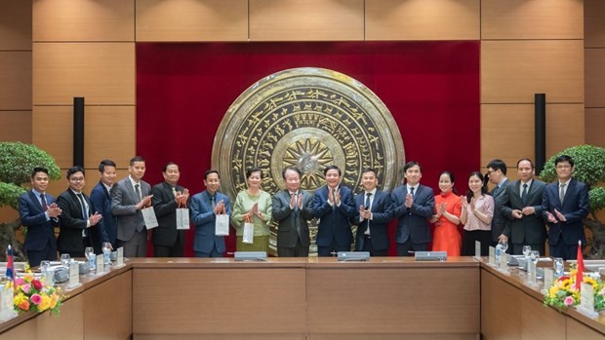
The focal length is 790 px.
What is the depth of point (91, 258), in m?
4.379
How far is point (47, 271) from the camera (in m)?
3.639
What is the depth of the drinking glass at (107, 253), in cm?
473.8
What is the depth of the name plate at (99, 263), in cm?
437.9
